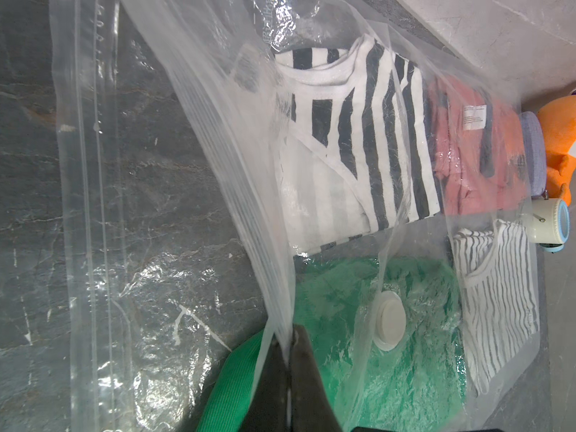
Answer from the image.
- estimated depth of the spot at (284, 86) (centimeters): 20.9
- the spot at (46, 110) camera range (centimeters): 14.1
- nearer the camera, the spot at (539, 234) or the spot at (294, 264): spot at (294, 264)
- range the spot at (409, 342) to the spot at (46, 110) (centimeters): 35.1
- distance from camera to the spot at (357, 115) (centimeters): 25.2
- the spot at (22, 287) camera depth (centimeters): 13.2
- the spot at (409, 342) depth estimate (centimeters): 26.2
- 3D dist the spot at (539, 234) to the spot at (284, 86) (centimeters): 58.2
